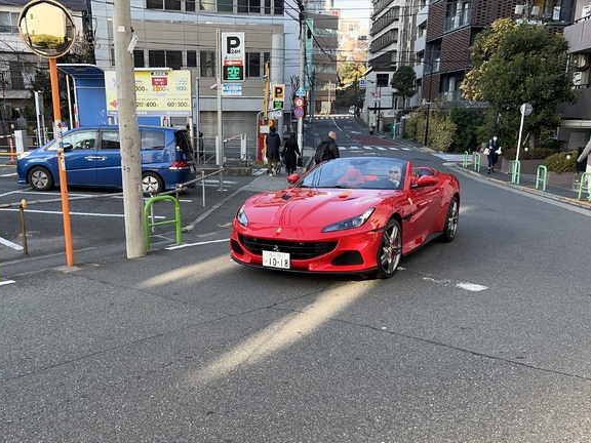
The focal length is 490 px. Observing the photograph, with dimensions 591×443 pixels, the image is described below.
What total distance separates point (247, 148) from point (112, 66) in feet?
63.1

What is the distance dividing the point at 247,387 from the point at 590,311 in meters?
3.54

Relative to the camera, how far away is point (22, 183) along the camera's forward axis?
13.4m

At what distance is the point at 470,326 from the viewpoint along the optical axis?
435cm

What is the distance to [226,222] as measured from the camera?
991 cm

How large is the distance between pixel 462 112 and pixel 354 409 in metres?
38.1

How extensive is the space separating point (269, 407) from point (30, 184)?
41.1 ft

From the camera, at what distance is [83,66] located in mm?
17063

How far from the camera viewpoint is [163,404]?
122 inches

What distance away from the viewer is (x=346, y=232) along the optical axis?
5237 millimetres

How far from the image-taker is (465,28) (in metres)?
42.2

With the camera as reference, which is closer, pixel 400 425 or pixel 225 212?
pixel 400 425

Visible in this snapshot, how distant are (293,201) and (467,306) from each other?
2256 millimetres

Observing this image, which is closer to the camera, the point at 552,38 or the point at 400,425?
the point at 400,425

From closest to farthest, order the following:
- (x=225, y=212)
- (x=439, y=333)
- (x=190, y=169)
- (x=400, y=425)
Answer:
(x=400, y=425) → (x=439, y=333) → (x=225, y=212) → (x=190, y=169)

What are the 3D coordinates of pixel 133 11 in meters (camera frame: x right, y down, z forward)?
(-12.42, -16.13, 38.04)

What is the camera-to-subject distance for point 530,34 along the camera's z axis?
2118cm

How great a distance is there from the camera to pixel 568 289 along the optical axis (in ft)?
17.9

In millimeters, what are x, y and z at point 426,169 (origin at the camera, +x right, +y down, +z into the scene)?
(2126, -841, 7986)

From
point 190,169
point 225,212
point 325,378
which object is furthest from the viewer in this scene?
point 190,169

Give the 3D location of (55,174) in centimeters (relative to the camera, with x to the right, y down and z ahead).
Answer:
(-632, -123, 1307)

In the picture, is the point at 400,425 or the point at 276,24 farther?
the point at 276,24

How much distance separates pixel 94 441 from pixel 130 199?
4.33m
